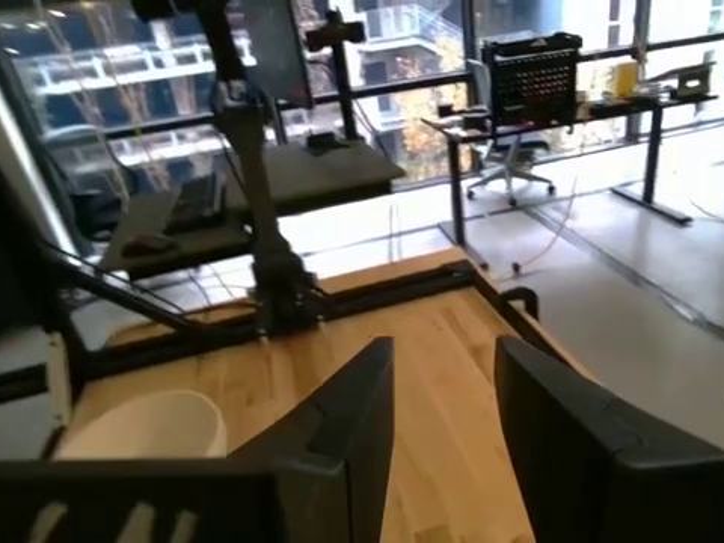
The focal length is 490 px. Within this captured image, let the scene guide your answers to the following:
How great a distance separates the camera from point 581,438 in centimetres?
6.3

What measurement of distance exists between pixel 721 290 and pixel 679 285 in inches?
7.23

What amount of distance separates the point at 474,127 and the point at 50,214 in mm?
2792

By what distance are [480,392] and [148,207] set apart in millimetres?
1241

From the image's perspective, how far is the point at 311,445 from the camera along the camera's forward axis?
0.200 feet

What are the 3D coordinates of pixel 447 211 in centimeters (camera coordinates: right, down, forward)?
(65.2, -45.1, 368.3)

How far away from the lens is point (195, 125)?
377.1 cm

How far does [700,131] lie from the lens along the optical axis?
451.3 centimetres

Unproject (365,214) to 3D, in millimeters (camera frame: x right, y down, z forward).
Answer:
(39, -448, 3910)

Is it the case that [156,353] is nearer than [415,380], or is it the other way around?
[415,380]

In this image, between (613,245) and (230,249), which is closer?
(230,249)

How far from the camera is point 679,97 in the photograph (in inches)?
102.18

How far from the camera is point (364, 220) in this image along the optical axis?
378.6cm

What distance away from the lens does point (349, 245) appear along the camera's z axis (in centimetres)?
343.1

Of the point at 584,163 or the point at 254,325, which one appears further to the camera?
the point at 584,163

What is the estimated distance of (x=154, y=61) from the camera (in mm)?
3569

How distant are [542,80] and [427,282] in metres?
1.86

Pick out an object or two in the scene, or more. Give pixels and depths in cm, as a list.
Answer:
- top white bowl [139,426]: 50.9 cm
